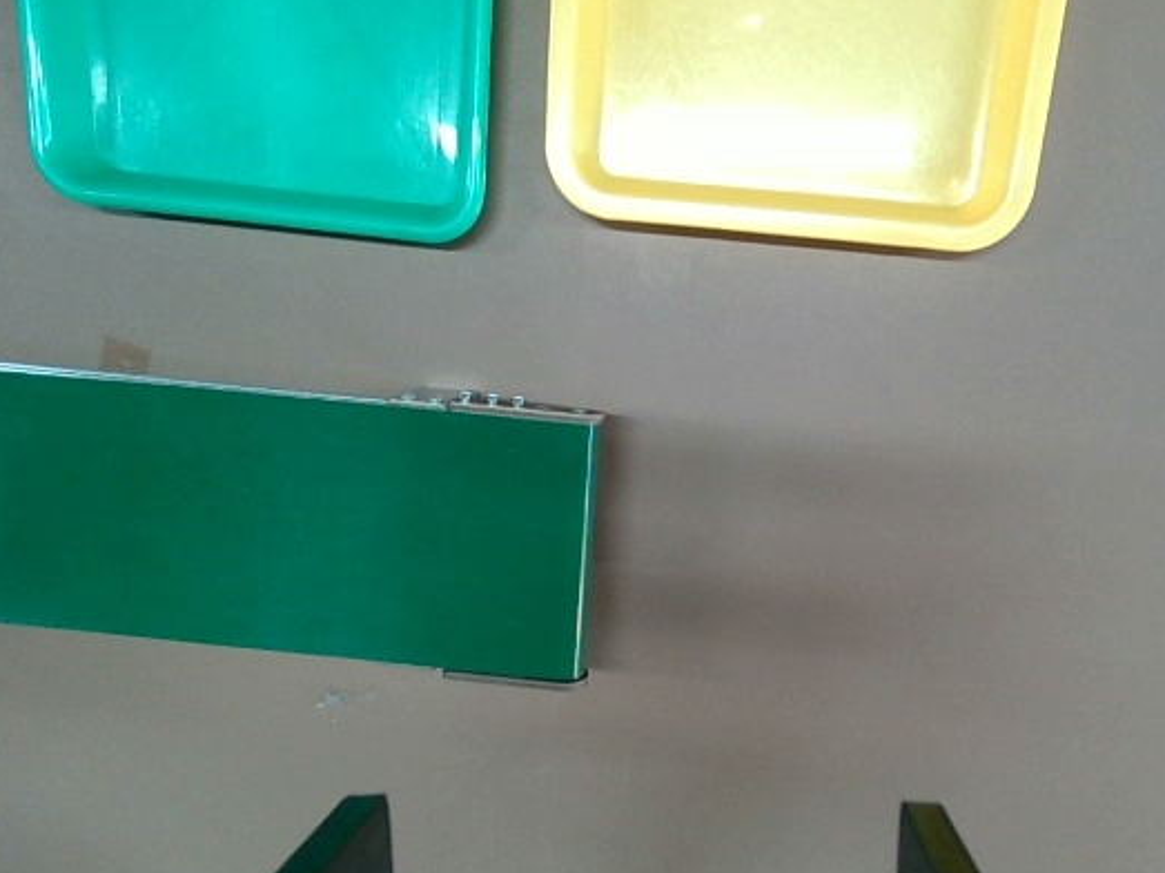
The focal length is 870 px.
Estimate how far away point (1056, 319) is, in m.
0.50
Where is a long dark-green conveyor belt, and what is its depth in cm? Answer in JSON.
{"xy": [281, 520], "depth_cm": 47.4}
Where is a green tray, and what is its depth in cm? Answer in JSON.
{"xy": [259, 83], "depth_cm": 48.3}
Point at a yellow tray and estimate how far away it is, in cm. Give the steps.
Pixel: (796, 105)
Opposite edges: (546, 112), (1048, 112)
Apparent span = 1048 - 546 = 502 px
Physical span ≈ 26.6 cm
Distance = focal length × physical span / apparent span = 870 × 26.6 / 502 = 46.1 cm
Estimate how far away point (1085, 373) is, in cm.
51.0
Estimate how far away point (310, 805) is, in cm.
59.9
